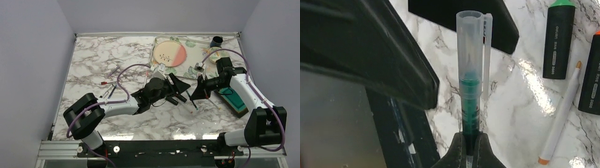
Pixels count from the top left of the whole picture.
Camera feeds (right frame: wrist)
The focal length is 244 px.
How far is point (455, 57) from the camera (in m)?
0.335
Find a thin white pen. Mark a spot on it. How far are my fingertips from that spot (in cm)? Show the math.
Where the fingertips would meet: pixel (473, 139), depth ≈ 14.9 cm
Thin white pen: pixel (562, 112), depth ≈ 24.5 cm
Forward = object depth - fingertip depth = 24.5 - 14.9 = 9.6 cm
Right of the fingertips ≈ 8.6 cm
Down from the fingertips ≈ -1.5 cm
Distance = √(forward² + right² + down²) = √(9.6² + 8.6² + (-1.5)²) = 13.0 cm
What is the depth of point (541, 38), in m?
0.268
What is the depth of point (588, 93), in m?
0.228
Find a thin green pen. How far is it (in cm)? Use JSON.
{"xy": [469, 103], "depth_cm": 12.5}
